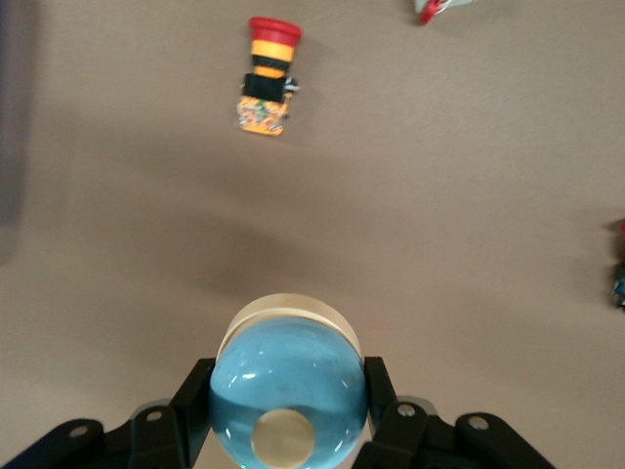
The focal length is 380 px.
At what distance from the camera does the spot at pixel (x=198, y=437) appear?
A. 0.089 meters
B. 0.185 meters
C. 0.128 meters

C

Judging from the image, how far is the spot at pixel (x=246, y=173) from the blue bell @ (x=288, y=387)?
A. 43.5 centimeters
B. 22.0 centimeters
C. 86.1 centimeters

B

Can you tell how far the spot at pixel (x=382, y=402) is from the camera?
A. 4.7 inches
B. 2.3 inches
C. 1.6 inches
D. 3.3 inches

A

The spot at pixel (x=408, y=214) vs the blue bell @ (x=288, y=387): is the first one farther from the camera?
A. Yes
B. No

A

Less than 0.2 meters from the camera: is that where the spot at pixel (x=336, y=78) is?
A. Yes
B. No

B

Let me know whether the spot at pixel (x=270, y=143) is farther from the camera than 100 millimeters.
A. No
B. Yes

B

